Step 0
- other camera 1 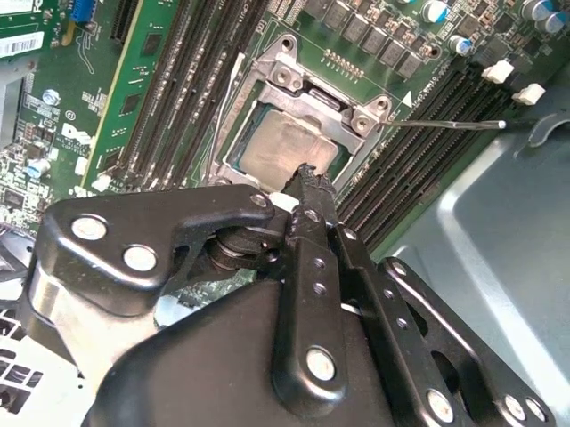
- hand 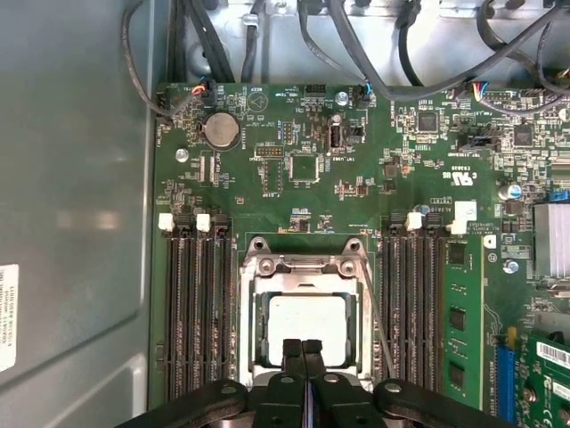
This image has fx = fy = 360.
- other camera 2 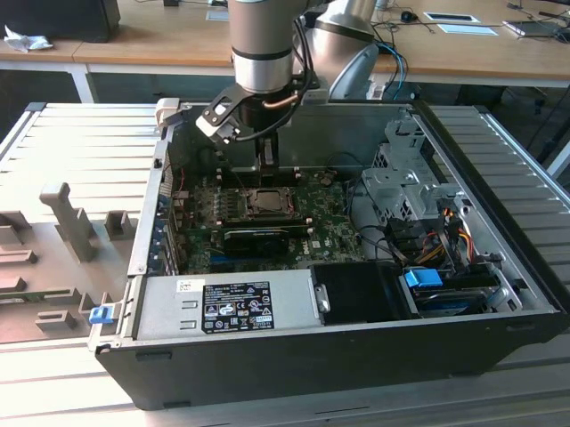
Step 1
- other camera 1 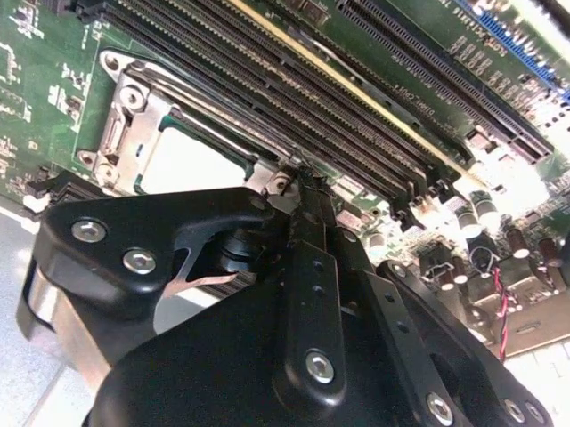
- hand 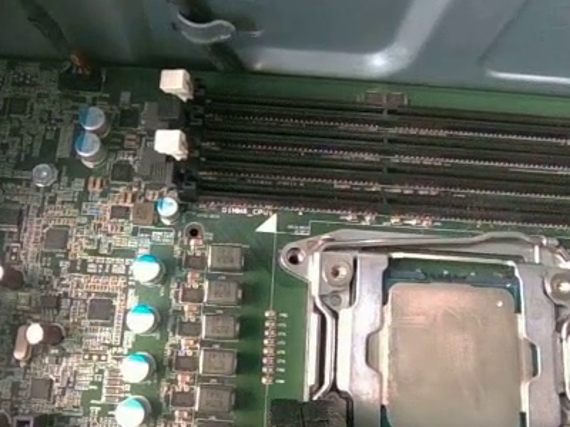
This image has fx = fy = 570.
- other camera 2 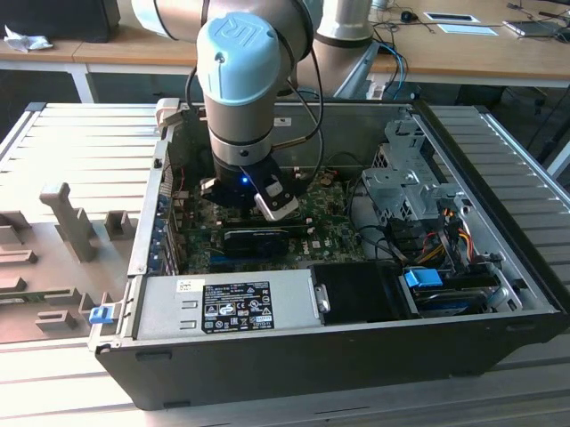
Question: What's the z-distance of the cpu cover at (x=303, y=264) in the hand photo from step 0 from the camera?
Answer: It's roughly 20.0 centimetres from the lens.

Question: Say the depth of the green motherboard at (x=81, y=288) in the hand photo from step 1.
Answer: Close to 17.1 centimetres.

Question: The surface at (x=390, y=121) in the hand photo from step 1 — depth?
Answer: I'd say 19.0 centimetres.

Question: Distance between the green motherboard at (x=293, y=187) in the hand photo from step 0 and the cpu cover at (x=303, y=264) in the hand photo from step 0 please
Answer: Looks like 4.6 centimetres.

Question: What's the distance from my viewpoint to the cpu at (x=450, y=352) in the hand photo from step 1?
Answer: I'd say 16.7 centimetres.

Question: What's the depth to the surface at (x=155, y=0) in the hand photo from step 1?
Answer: Roughly 16.0 centimetres.

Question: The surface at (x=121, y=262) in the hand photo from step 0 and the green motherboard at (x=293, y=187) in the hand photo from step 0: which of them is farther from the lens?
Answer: My answer is the green motherboard at (x=293, y=187) in the hand photo from step 0.

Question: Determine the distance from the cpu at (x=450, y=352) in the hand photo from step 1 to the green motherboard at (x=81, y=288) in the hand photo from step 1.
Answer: Looks like 11.2 centimetres.

